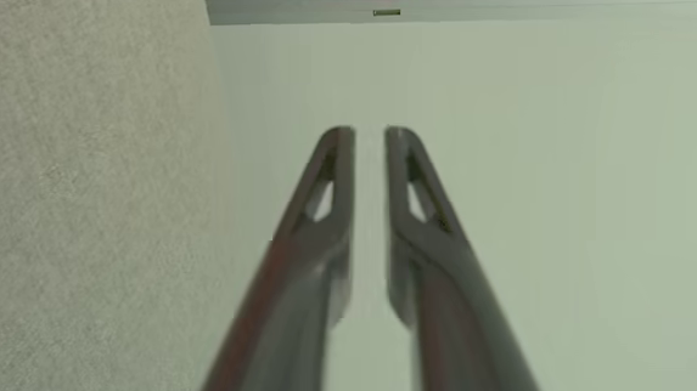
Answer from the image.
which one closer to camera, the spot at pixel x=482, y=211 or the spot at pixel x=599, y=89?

Pretty sure it's the spot at pixel x=599, y=89.

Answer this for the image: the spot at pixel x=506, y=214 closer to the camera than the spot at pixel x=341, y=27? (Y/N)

N

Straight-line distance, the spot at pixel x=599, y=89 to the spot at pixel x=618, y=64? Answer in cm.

Estimated: 4 cm.

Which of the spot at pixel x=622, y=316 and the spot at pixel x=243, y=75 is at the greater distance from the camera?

The spot at pixel x=622, y=316 lies farther out.

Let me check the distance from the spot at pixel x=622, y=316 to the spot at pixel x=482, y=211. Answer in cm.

Straight line: 34 cm.

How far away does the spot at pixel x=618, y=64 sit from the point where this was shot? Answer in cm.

Around 75 cm.

